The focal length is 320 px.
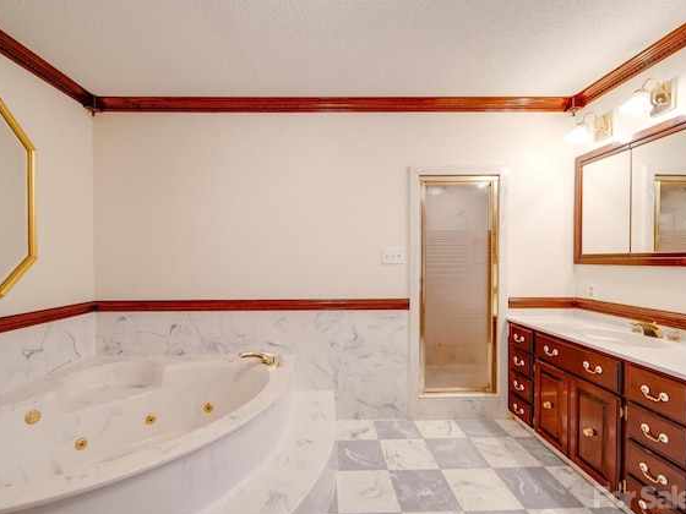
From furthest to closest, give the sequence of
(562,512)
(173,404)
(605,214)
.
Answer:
(605,214) → (173,404) → (562,512)

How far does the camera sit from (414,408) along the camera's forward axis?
254 cm

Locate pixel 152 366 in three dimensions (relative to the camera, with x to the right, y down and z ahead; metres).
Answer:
(-1.29, 0.74, 2.09)

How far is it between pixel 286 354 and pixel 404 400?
40.2 inches

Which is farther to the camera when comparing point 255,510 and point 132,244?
point 132,244

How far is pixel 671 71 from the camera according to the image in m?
1.95

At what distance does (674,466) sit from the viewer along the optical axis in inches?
54.1

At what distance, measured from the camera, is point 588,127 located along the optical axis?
8.25 ft

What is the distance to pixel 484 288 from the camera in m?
2.64

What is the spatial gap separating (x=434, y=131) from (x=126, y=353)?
2955 millimetres

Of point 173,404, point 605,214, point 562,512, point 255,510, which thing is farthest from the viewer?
point 605,214

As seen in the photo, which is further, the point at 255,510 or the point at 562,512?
the point at 562,512

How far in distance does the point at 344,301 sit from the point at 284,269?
53 centimetres

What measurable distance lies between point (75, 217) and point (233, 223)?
109 cm

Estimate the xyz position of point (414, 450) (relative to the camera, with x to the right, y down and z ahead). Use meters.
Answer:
(0.47, 1.29, 2.12)

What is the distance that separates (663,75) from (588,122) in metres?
0.55

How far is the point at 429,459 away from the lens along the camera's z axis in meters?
2.03

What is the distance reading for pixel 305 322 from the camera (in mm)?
2490

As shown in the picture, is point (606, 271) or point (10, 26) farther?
point (606, 271)

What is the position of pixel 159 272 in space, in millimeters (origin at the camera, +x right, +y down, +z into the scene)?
(-1432, 121, 2430)

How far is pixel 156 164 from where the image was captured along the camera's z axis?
244cm

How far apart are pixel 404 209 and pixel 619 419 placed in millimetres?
1731

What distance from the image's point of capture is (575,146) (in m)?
2.64
